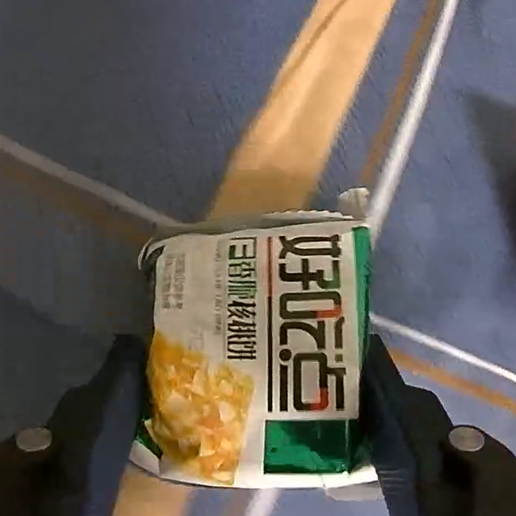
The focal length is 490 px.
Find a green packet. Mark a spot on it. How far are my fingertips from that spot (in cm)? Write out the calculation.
Where the fingertips would meet: pixel (243, 347), depth ≈ 13.1 cm
Green packet: pixel (261, 312), depth ≈ 10.6 cm
Forward = object depth - fingertip depth = 10.6 - 13.1 = -2.5 cm
Right of the fingertips ≈ 0.4 cm
Down from the fingertips ≈ -1.5 cm
Total distance = √(forward² + right² + down²) = √((-2.5)² + 0.4² + (-1.5)²) = 2.9 cm
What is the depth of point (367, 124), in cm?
14.6
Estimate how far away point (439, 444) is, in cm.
7.5
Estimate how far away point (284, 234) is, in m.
0.109
